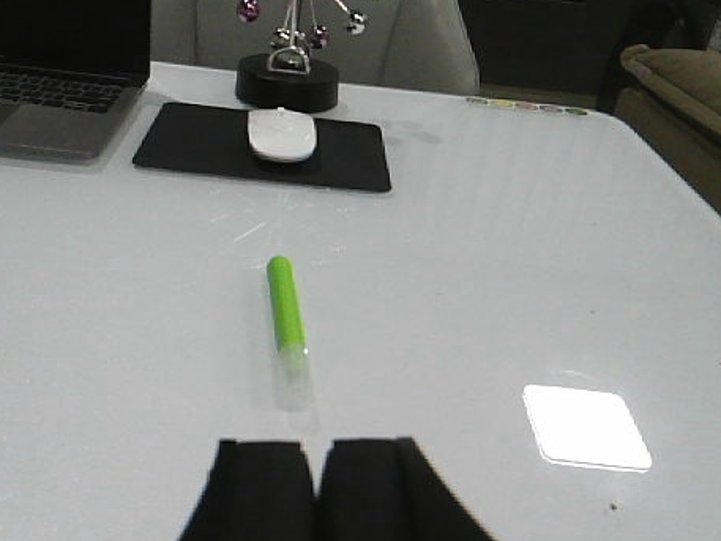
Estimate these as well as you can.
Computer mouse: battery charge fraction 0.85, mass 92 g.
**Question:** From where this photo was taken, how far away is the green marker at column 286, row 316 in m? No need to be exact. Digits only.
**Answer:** 0.43

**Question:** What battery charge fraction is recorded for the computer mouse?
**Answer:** 0.85

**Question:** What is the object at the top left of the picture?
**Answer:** A laptop

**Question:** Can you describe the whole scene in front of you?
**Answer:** I see a white table with a green pen-like object lying near the middle and a bright white square to the lower right. Towards the back are a laptop, a white mouse on a black pad, and an ornament with shiny balls on a round black base. My dark gripper fingers show at the bottom.

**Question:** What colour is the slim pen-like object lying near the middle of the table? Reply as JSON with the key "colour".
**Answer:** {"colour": "green"}

